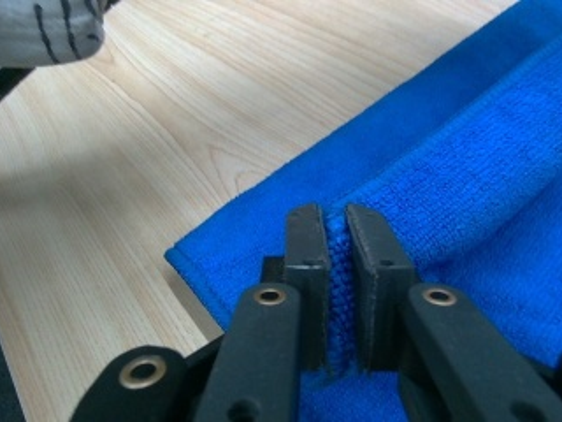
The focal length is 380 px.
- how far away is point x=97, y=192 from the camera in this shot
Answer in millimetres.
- Around 212 millimetres.
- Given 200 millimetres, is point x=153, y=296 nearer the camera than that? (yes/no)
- Yes.
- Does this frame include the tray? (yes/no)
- No.
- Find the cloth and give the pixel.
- x=540, y=176
